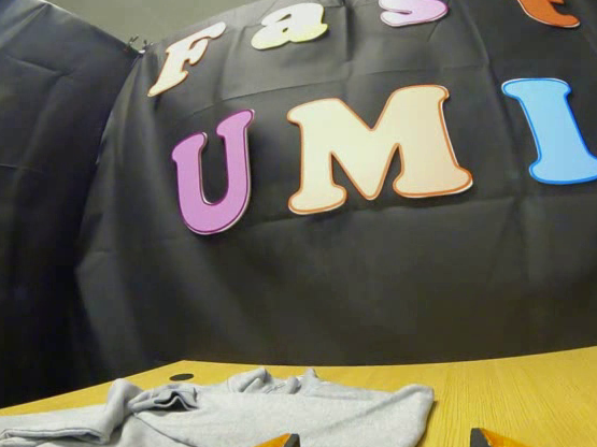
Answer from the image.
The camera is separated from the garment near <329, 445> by 29.9 centimetres.
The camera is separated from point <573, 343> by 46.0 centimetres.
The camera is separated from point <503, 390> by 37.4 centimetres.
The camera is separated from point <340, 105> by 77.1 centimetres.
